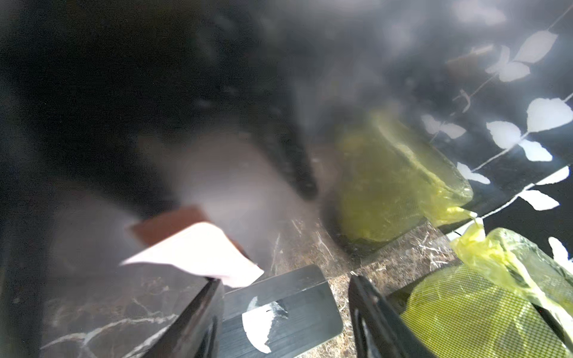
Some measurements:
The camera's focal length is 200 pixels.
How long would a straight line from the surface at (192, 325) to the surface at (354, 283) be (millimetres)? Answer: roughly 67 mm
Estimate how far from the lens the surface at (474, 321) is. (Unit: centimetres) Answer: roughly 30.0 cm
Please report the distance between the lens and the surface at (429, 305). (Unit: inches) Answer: roughly 14.5 in
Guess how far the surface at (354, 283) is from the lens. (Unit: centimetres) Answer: roughly 9.0 cm
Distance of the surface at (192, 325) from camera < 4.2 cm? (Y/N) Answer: N
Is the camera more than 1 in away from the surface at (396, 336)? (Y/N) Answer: Y
